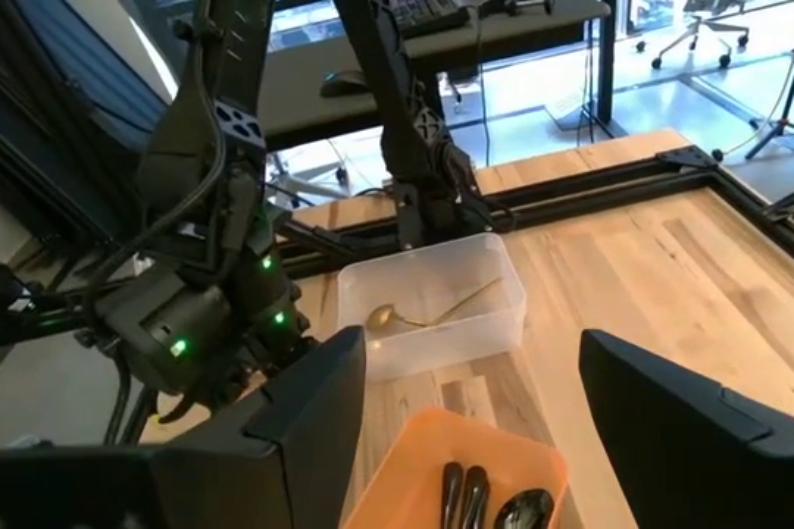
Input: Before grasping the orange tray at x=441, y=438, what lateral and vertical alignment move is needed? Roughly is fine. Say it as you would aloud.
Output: one centimetre left, twenty-two centimetres down
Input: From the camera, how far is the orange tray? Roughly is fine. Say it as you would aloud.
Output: forty centimetres
